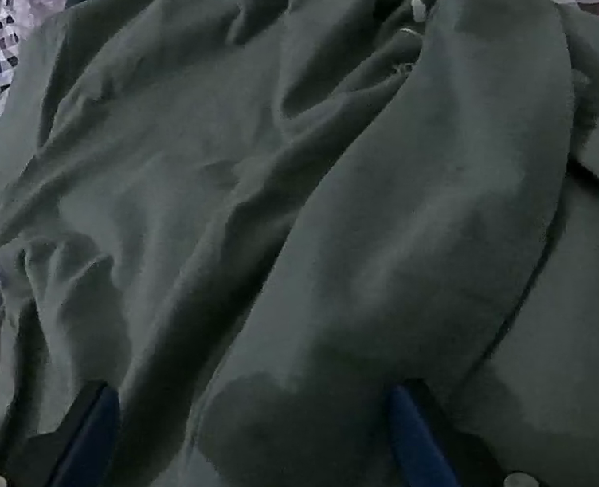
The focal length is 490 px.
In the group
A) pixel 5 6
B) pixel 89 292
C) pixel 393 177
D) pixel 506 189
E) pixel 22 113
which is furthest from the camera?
pixel 5 6

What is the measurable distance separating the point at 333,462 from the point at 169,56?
271mm

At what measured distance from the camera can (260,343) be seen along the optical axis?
0.419 feet

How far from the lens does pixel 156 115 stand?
0.278 meters

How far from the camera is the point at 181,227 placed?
0.195 metres

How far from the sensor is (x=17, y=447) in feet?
0.602

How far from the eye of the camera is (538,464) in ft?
0.315

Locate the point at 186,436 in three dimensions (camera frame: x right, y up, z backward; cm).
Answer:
(-3.4, -6.0, -14.1)

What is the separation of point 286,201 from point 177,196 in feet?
0.218

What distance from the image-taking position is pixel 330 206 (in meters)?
0.154

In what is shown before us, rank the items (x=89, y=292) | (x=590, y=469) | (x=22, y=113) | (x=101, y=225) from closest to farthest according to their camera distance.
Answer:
(x=590, y=469) < (x=89, y=292) < (x=101, y=225) < (x=22, y=113)

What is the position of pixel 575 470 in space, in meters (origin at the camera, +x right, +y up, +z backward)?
(0.064, -0.050, -0.090)

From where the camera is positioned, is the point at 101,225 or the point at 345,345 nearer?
the point at 345,345

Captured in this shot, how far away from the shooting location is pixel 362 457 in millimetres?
113

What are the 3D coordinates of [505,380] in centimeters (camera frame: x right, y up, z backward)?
(5.3, -3.4, -11.4)

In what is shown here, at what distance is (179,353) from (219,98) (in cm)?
15.3

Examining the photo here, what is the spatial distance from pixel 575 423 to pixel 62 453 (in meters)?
0.112

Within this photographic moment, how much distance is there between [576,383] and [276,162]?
0.123m

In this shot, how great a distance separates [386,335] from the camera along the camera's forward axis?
0.391 feet

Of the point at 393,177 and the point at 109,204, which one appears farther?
the point at 109,204

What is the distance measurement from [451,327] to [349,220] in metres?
0.045

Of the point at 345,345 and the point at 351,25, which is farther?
the point at 351,25

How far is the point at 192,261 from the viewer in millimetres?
159
